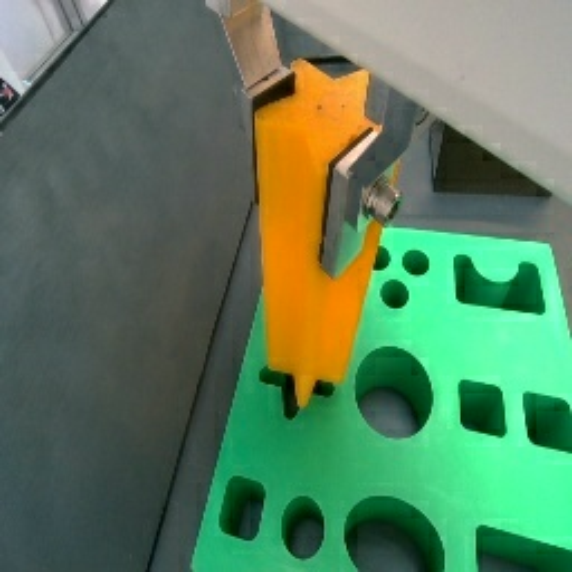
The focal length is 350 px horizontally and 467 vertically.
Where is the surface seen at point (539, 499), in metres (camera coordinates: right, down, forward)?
(0.152, 0.092, 0.202)

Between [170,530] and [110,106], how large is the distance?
289 mm

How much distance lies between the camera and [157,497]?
0.897 feet

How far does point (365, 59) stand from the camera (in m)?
0.08

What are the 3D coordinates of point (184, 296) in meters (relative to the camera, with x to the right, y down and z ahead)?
(-0.090, 0.005, 0.332)

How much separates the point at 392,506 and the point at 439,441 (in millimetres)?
43

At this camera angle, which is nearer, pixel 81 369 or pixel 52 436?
pixel 52 436

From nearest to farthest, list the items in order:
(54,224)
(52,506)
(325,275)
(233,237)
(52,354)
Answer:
(325,275) → (52,506) → (52,354) → (54,224) → (233,237)

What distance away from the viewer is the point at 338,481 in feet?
0.73

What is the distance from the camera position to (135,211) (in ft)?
1.05

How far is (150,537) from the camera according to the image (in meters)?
0.26

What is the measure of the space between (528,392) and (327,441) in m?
0.14

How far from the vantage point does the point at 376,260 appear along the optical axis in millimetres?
319

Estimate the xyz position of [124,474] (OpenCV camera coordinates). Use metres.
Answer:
(-0.117, 0.105, 0.262)

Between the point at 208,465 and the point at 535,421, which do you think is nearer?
the point at 535,421

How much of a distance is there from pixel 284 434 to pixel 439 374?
11.3cm

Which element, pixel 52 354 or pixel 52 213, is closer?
pixel 52 354

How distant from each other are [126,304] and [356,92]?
0.23 metres

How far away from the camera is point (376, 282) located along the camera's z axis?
0.950 feet

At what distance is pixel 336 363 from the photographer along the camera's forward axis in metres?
0.20

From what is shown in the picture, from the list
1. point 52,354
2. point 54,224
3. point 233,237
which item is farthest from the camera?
point 233,237

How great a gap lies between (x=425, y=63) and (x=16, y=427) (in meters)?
0.28

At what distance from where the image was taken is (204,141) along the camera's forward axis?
1.301ft
